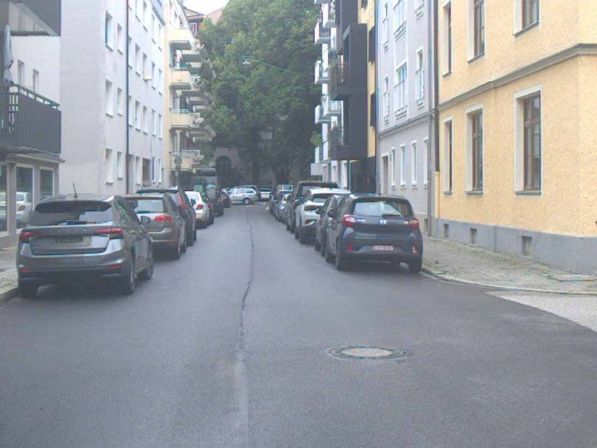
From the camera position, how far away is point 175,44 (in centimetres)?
6956

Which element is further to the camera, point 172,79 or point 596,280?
point 172,79

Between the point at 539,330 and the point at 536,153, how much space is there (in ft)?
38.6

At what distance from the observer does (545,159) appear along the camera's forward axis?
20.3 m

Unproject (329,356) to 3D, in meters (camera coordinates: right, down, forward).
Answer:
(0.28, 1.13, 9.07)

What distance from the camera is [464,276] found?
60.4ft

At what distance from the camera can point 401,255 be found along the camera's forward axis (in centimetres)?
1960

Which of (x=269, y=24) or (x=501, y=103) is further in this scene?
(x=269, y=24)

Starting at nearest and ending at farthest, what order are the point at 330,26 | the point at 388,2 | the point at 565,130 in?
the point at 565,130
the point at 388,2
the point at 330,26

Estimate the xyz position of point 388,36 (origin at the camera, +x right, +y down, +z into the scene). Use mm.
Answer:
(3694, -7318, 40700)

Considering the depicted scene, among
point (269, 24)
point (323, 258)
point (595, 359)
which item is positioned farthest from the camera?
point (269, 24)

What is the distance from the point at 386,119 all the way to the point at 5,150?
68.8 ft

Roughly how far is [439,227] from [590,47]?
43.3 feet

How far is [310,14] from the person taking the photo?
6822 centimetres

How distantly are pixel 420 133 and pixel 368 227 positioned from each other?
15.0 metres

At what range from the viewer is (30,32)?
23615 millimetres

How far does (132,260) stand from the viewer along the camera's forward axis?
48.0ft

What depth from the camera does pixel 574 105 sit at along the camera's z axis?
18.6 m

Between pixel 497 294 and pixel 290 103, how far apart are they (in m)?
63.2

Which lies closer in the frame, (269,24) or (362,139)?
(362,139)

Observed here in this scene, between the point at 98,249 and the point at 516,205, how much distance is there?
11182 mm

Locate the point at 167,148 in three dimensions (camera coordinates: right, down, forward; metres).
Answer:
(-8.82, -4.81, 66.93)

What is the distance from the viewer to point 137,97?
51945 millimetres
